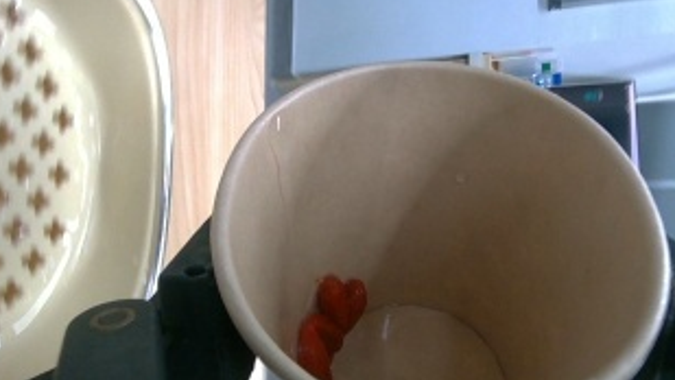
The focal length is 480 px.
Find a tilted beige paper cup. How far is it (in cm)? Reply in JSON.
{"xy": [440, 258], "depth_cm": 14.3}
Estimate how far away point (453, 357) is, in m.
0.139
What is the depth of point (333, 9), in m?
1.620
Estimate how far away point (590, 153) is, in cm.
8.5
